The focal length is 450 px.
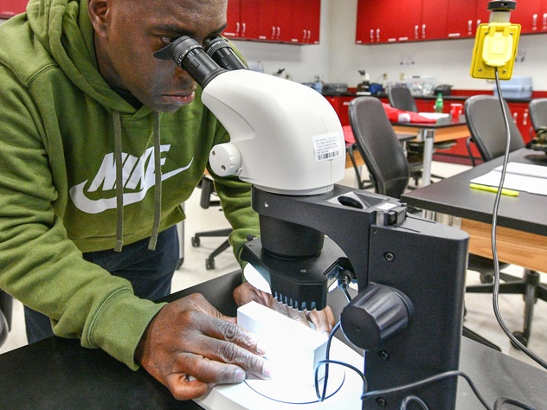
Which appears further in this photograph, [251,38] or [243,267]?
[251,38]

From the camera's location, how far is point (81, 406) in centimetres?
50

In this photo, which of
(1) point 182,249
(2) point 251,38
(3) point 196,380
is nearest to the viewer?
(3) point 196,380

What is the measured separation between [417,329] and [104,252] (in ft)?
2.59

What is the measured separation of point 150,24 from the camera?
0.60 m

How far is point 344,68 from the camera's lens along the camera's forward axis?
7807 millimetres

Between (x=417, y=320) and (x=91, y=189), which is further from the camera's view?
(x=91, y=189)

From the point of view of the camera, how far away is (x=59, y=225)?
0.66 m

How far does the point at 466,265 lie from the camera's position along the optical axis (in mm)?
380

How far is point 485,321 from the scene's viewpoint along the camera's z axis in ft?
6.69

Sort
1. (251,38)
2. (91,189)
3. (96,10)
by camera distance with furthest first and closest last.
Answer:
(251,38) > (91,189) > (96,10)

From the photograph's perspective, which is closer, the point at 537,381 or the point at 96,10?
the point at 537,381

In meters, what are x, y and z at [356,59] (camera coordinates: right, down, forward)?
(1.41, -2.49, 7.59)

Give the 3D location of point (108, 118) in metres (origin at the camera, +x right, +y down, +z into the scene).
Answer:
(-0.30, -0.16, 0.82)

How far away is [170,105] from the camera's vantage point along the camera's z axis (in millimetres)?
715

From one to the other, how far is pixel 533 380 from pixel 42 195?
693mm

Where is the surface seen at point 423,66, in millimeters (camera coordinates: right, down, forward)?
(2250, -2085, 6671)

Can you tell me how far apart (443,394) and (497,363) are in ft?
0.69

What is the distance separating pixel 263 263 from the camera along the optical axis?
0.47 meters

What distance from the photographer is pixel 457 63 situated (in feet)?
20.7

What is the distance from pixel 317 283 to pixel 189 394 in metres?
0.19

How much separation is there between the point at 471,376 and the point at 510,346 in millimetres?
1479

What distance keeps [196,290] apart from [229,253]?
2.05 m
